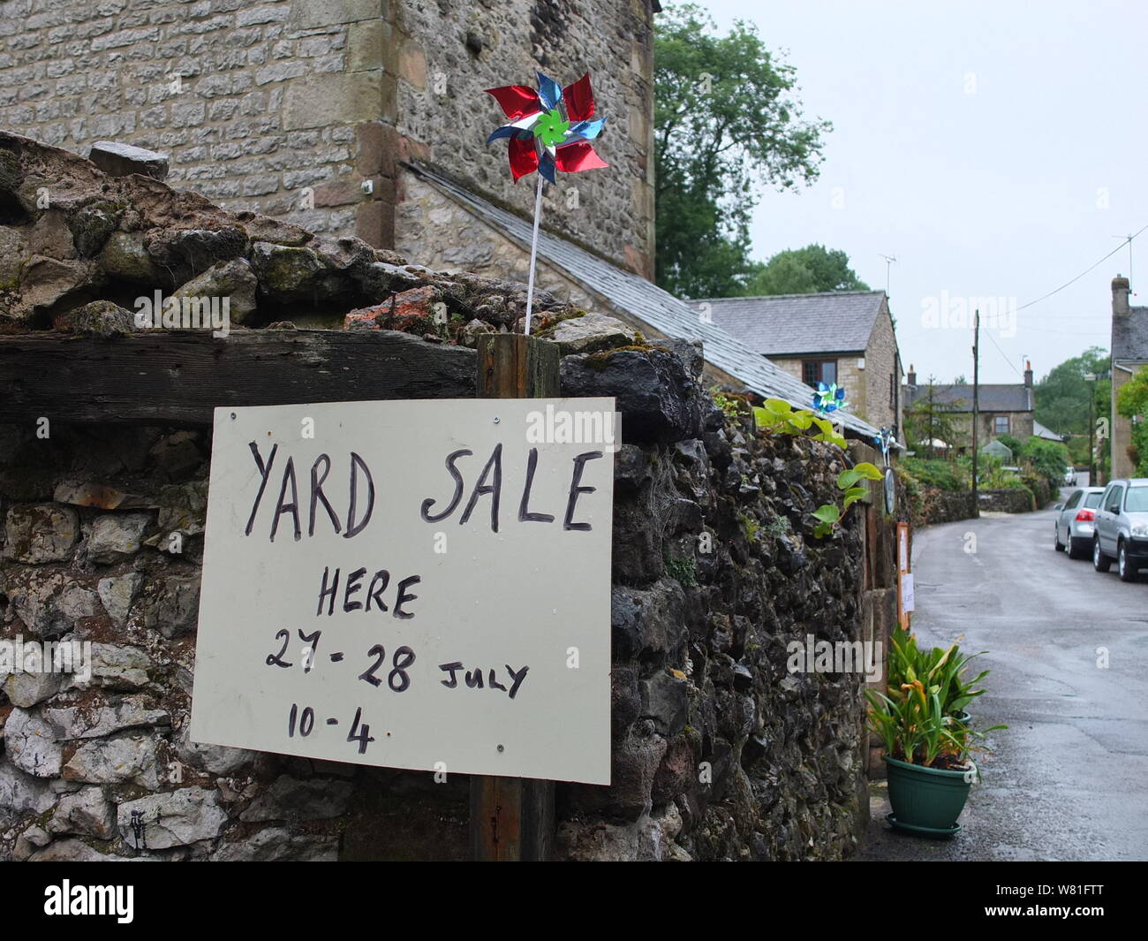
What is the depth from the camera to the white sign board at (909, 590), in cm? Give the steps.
Edges: (908, 573), (908, 611)
Actual span across the view ≈ 27.2 cm
Apparent span = 611 − 573 = 38 px
Focal length ≈ 970 px
Distance from the camera = focal length × actual span ÷ apparent span = 970 × 27.2 ÷ 38 = 694.3 cm
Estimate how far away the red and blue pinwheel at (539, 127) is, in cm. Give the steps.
Edges: (492, 132), (602, 131)
Actual span across the view ≈ 28.6 cm
Apparent span = √((602 − 492)² + (132 − 131)²) = 110 px
Distance from the camera = focal length × actual span ÷ apparent span = 970 × 28.6 ÷ 110 = 252.2 cm
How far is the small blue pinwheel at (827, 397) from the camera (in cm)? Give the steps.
Edges: (812, 402), (847, 402)
Actual span across the view ≈ 24.3 cm
Apparent span = 847 − 812 = 35 px
Distance from the camera = focal length × actual span ÷ apparent span = 970 × 24.3 ÷ 35 = 673.5 cm
